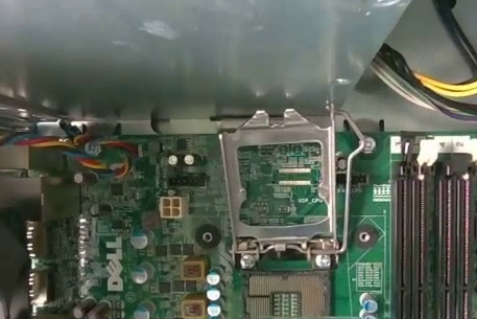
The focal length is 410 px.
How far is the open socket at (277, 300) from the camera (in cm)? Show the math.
Real size ~ 3.9 cm
Edge pixels: (245, 300), (329, 300)
Size in pixels = 329 - 245 = 84 px
Depth = focal length * real size / size in pixels = 410 * 3.9 / 84 = 19.0 cm
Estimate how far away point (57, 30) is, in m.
0.081
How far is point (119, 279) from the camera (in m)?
0.200
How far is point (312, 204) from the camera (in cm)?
19.6
